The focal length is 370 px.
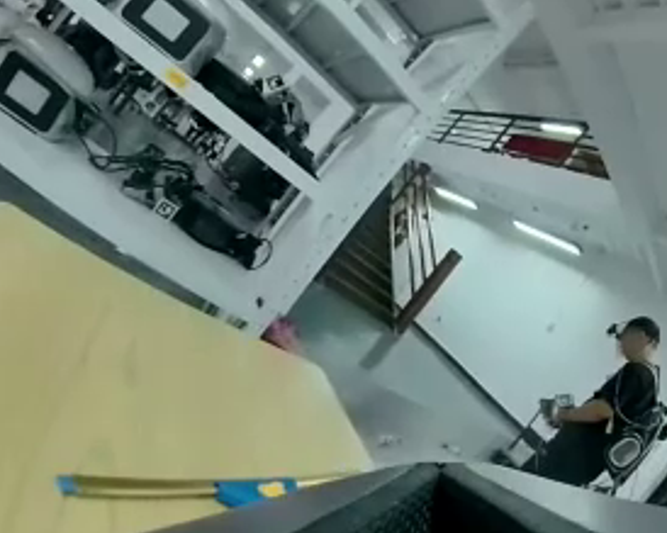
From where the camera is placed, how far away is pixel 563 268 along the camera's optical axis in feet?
14.098

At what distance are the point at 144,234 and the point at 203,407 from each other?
800mm

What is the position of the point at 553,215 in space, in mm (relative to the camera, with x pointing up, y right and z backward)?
(755, 2989, -4456)

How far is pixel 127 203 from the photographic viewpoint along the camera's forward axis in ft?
3.748

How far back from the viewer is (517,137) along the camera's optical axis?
504.9cm

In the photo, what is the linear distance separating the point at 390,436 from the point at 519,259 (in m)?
3.619

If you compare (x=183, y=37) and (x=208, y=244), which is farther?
(x=208, y=244)

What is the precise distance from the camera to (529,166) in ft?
13.890

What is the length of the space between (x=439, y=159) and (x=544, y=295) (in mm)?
2938

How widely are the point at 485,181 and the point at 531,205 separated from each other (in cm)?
79.6

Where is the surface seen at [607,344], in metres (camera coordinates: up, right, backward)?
(-0.892, 3.097, -3.401)

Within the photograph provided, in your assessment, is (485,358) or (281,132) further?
(485,358)

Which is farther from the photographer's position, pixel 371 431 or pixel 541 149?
pixel 541 149

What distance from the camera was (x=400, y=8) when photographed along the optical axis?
1.457 meters

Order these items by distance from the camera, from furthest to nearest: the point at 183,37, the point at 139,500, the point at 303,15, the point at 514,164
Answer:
the point at 514,164 > the point at 303,15 > the point at 183,37 > the point at 139,500

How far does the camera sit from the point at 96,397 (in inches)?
12.57

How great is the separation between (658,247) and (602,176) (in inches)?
45.18

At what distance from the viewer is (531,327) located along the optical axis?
423.2 centimetres

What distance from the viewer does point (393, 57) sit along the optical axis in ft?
3.284

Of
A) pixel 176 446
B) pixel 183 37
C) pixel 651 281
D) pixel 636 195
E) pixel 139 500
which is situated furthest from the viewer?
pixel 651 281

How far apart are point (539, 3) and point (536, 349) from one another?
381.5 cm

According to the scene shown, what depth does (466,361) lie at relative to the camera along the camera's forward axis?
467.5cm

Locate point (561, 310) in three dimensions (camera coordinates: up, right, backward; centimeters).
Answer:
(-54.6, 285.1, -404.3)
